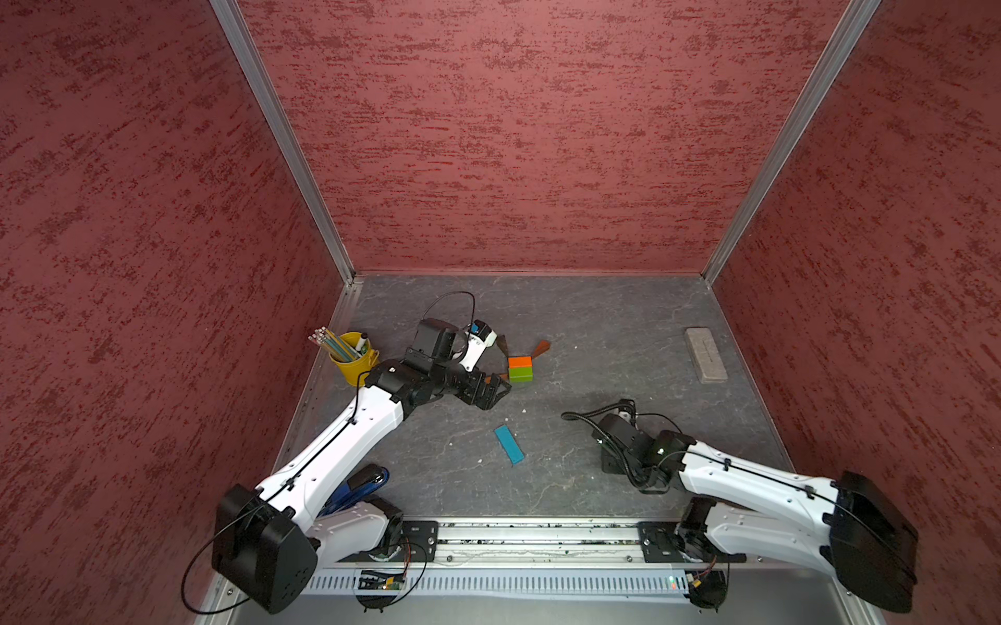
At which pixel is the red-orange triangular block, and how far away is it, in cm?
(543, 346), 103.8 cm
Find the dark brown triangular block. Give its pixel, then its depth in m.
(502, 345), 1.035 m
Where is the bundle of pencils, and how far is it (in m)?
(337, 347), 0.891 m
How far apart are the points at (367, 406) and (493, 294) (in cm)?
71.1
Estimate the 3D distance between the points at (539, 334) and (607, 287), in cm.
29.5
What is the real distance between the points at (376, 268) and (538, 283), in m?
0.547
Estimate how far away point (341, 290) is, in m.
1.252
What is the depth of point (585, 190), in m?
1.015
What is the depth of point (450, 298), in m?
1.171
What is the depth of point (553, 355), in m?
1.041
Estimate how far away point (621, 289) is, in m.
1.198
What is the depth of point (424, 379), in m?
0.573
